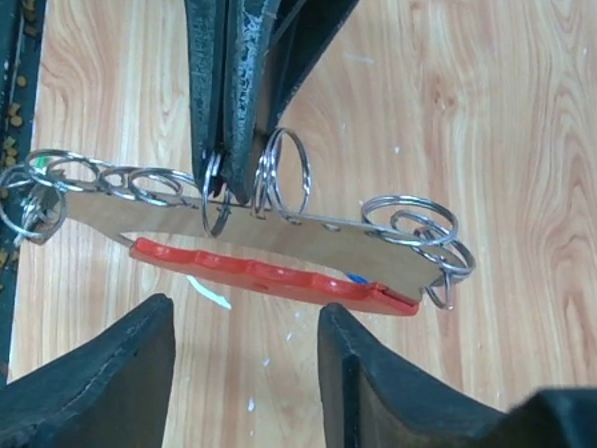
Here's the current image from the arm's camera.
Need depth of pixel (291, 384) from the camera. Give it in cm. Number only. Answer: 34.0
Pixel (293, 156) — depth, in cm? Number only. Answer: 37.9
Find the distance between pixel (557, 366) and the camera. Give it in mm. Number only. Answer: 383
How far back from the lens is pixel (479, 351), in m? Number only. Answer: 0.373
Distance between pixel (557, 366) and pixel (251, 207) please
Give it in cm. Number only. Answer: 32.1
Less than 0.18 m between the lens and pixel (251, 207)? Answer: Yes.
